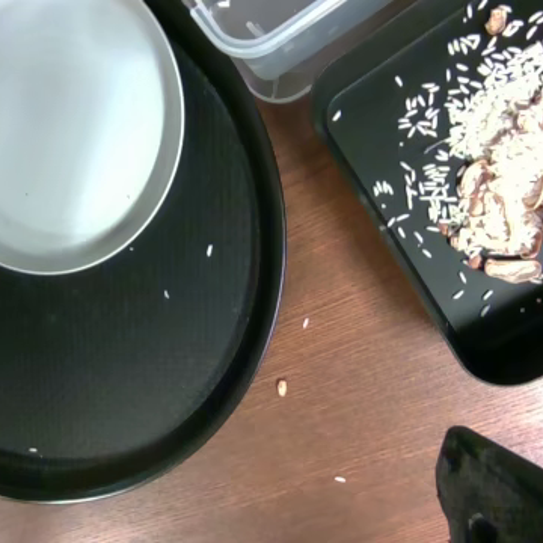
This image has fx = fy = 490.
**How far forward of the tool tip is the white plate at (44, 91), along the tool axis in centimeters? No need to be exact. Use a full sentence.**
Along the tool axis, the white plate at (44, 91) sits beyond the tool tip by 25 centimeters.

**With respect to the gripper, is the shallower black rectangular tray at (519, 329) located on the left or on the right? Use a full sentence.**
The shallower black rectangular tray at (519, 329) is positioned to the gripper's right.

**Check the distance from my fingertips to the round black tray at (88, 367). Answer in centimeters. No need to be exact. Use a full sentence.**
Measured from the fingertips, the round black tray at (88, 367) is 25 centimeters away.

**State the up/down offset of the white plate at (44, 91) from the gripper's pointing line in the end effector's frame. Answer in centimeters. No need to be exact. Use a full sentence.**
In the gripper's frame, the white plate at (44, 91) sits relative to its pointing line, up or down, at 5 centimeters up.

